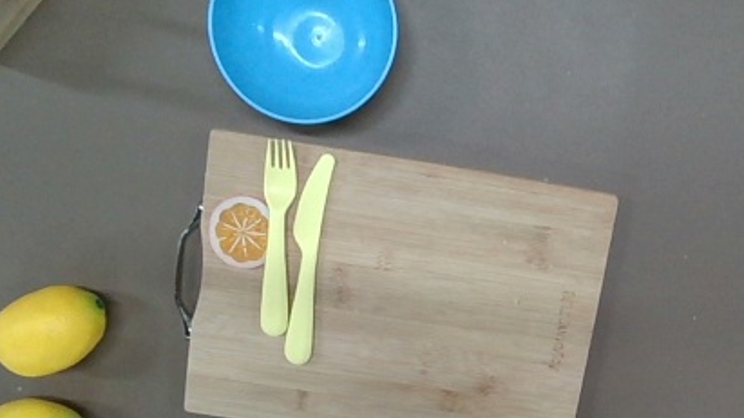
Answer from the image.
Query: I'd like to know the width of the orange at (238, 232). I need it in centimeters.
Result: Around 5 cm.
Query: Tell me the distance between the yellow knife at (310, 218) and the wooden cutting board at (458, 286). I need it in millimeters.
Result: Around 132 mm.
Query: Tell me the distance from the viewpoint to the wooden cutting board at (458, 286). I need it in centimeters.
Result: Around 58 cm.
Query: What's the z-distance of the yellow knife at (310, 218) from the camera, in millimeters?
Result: Around 561 mm.
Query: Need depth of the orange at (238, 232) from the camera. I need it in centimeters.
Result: Around 56 cm.
